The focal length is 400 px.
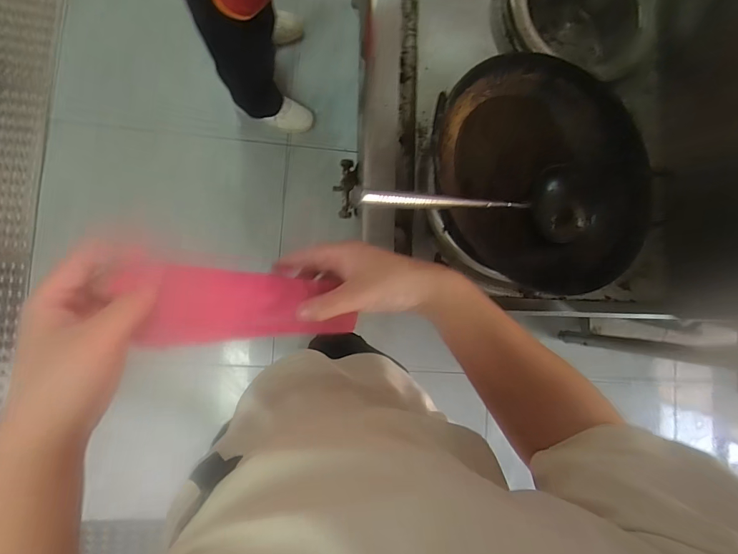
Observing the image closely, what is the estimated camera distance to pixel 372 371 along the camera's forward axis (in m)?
0.511

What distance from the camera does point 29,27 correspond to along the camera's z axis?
1413 mm

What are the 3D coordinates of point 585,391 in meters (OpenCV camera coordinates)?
(0.189, 0.101, 0.351)

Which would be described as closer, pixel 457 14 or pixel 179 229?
pixel 457 14

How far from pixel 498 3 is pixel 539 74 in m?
0.222

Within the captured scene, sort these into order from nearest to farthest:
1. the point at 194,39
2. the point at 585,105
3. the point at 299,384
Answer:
the point at 299,384 → the point at 585,105 → the point at 194,39

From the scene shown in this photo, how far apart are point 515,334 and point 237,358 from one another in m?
1.157

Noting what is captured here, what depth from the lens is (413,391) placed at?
1.628 feet

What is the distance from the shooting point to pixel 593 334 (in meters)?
1.457

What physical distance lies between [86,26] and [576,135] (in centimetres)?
163.1

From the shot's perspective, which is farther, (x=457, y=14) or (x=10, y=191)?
(x=10, y=191)

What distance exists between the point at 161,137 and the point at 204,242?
1.276ft

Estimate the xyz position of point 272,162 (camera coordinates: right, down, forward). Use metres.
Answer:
(-0.358, -0.421, 1.482)

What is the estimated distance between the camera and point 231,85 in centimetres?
125.3

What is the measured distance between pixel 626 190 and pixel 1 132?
186.1cm

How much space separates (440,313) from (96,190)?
1459 mm

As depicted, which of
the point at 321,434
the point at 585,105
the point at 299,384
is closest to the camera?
the point at 321,434

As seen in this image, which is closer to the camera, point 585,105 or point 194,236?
point 585,105

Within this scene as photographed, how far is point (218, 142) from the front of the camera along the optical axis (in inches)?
57.15

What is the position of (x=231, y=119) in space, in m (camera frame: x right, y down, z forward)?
(-0.488, -0.556, 1.422)

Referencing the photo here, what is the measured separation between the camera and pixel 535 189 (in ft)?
2.279

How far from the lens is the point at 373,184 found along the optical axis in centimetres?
70.0

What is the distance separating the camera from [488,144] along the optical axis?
27.16 inches
